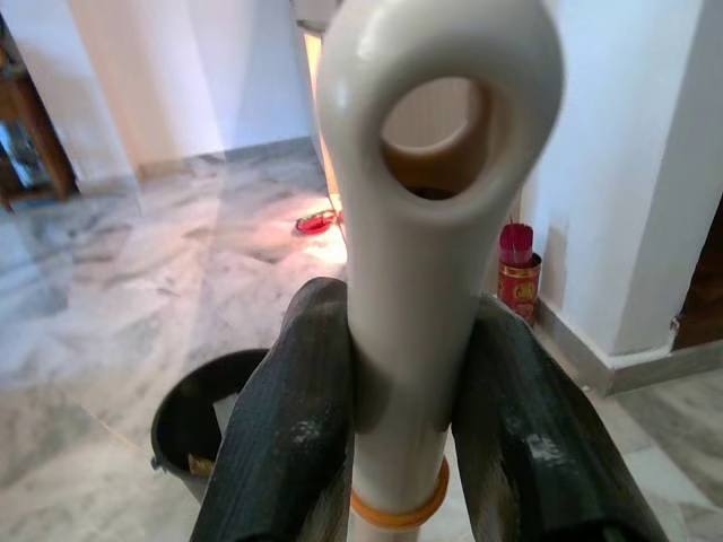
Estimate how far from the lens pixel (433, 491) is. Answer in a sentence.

From the lens, pixel (433, 491) is about 10.1 centimeters away.

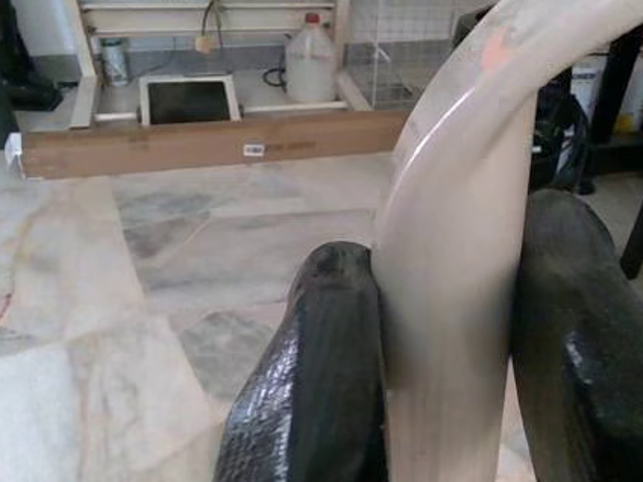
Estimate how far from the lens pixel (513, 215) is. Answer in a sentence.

From the lens, pixel (513, 215) is about 7.5 centimeters away.

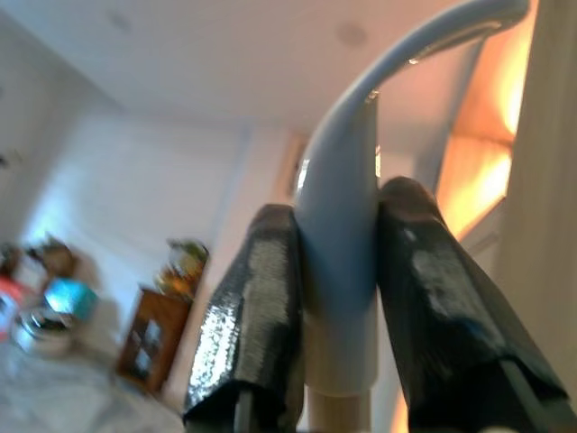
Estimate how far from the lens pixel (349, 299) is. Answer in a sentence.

From the lens, pixel (349, 299) is about 8.8 centimeters away.

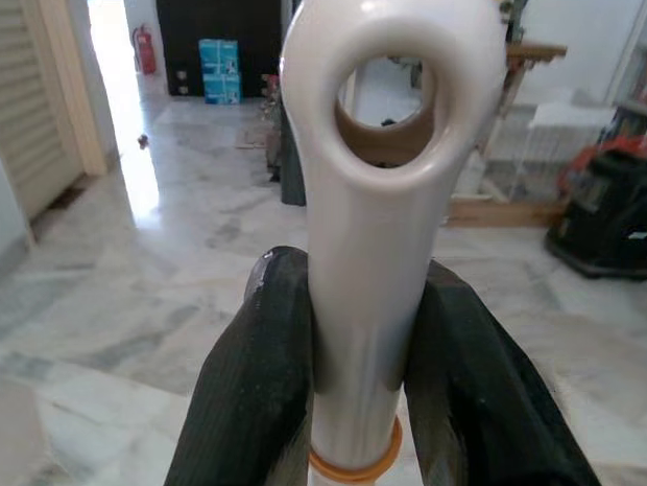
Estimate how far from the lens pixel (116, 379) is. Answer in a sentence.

From the lens, pixel (116, 379) is about 103.6 centimeters away.

